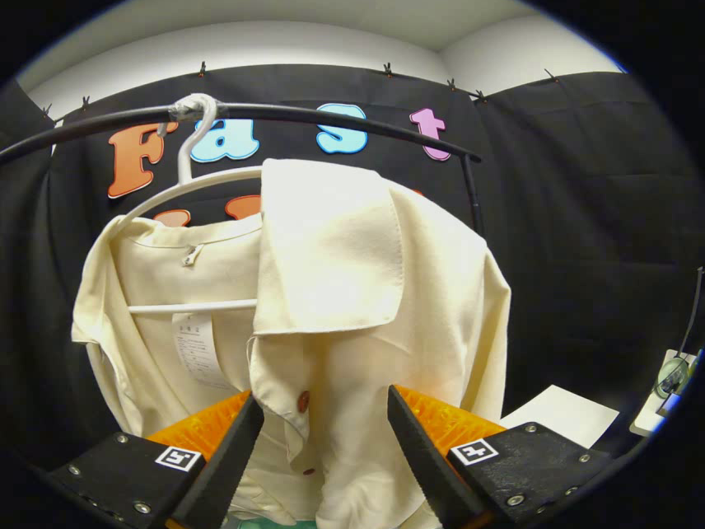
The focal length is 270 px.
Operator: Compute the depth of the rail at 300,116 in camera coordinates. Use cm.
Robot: 23 cm.
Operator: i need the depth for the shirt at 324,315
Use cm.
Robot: 10 cm.
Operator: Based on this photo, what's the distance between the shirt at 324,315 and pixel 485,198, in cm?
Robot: 134 cm.
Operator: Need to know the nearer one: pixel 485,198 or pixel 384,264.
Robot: Pixel 384,264.
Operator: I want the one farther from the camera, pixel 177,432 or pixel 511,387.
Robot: Pixel 511,387.
